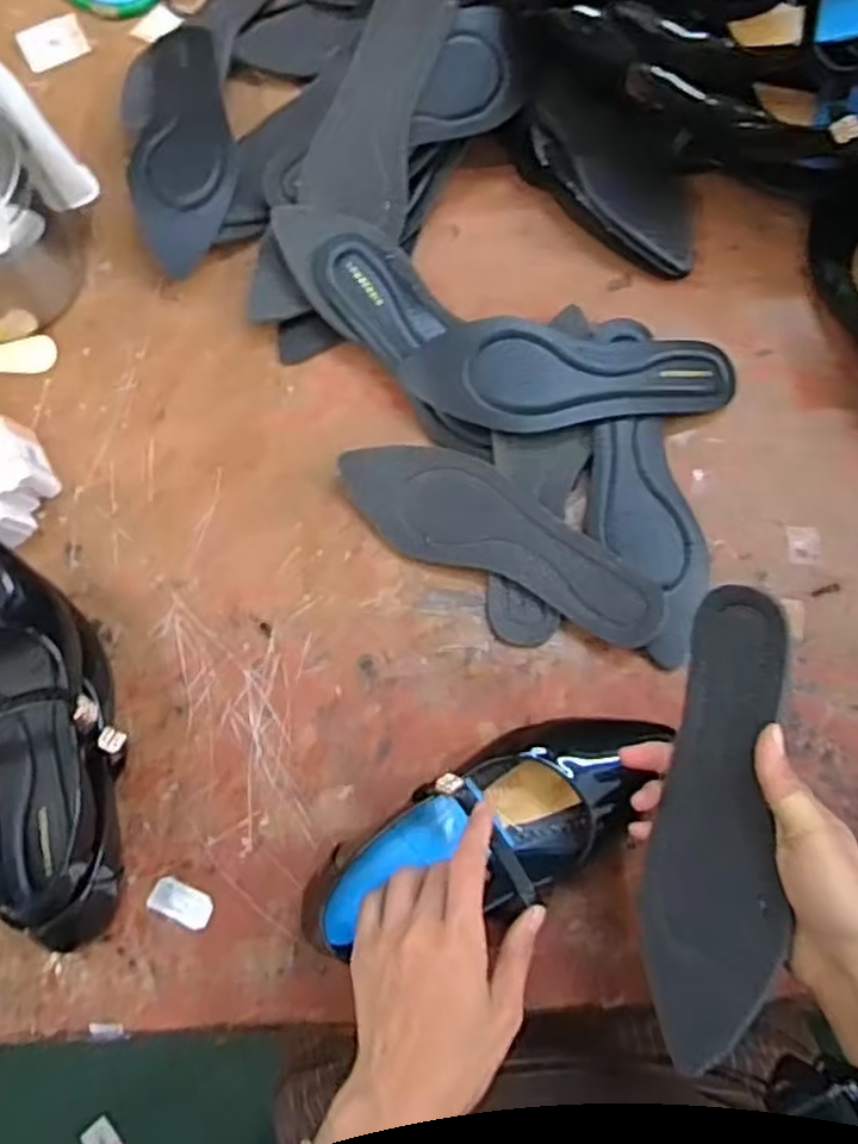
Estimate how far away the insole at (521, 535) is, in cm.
55.5
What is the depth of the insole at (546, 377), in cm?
57.4
